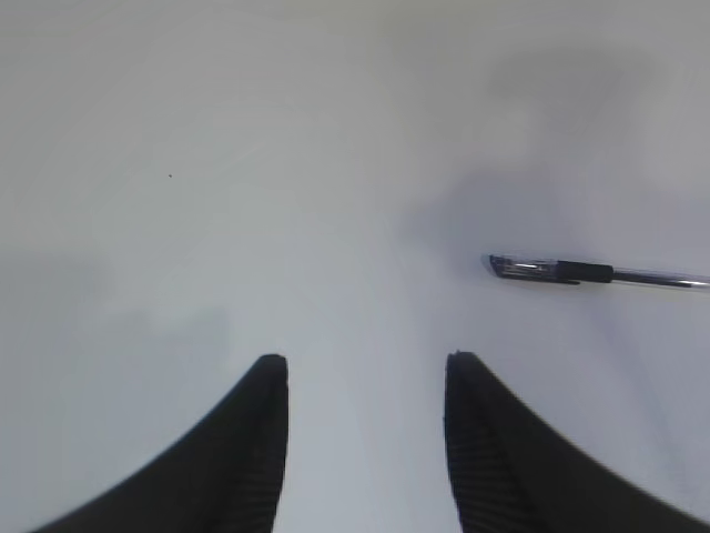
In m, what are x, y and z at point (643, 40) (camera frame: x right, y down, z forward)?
(0.187, -0.135, 0.358)

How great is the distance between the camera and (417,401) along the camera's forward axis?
1.014 ft

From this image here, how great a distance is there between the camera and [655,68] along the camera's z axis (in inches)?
13.84

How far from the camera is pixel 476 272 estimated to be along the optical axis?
32.6 centimetres

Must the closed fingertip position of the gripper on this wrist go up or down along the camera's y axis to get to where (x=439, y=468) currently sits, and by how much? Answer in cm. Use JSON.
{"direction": "down", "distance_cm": 8.8}

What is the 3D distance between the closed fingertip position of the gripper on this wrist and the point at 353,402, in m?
0.200

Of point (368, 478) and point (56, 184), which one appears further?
point (56, 184)

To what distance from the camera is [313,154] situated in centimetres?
35.8

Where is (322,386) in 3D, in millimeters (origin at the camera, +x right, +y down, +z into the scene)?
(-19, 80, 316)

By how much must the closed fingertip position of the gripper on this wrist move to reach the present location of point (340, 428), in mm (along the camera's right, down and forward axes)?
(-11, 70, 189)

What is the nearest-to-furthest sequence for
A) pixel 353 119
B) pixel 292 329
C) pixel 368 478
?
pixel 368 478
pixel 292 329
pixel 353 119

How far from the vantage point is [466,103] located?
35.7 cm

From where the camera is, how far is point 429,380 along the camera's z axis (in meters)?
0.312

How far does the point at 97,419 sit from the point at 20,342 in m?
0.072

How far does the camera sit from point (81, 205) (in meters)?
0.363

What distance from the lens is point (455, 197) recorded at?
340mm

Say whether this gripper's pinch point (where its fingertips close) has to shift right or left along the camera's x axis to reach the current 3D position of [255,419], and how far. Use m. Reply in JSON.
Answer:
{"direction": "left", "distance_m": 0.019}

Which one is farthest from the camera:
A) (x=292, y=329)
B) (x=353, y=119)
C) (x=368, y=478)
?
(x=353, y=119)

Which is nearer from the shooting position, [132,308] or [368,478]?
[368,478]

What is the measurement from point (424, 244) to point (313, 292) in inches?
2.91

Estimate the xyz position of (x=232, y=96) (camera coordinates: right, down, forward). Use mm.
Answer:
(-84, -104, 375)

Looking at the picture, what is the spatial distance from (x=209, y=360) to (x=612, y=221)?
0.254 metres

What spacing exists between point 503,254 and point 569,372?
2.96 inches

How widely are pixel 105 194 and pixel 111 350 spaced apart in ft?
0.338

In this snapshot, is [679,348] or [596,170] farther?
[596,170]

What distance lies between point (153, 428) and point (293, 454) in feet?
0.275

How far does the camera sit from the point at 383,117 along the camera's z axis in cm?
36.1
